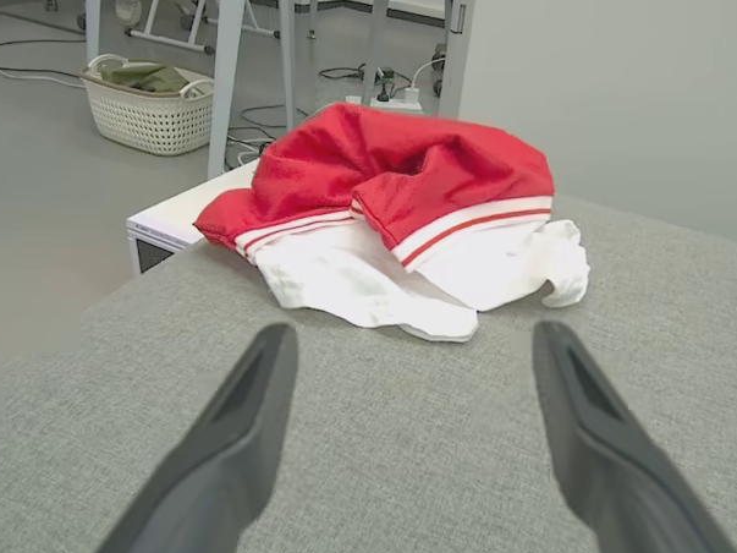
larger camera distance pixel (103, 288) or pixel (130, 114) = pixel (130, 114)
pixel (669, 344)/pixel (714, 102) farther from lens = pixel (714, 102)
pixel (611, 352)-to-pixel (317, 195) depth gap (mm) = 67
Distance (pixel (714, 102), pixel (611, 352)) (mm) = 464
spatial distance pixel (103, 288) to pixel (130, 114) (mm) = 529
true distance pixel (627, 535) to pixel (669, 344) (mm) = 291
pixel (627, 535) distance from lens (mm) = 66
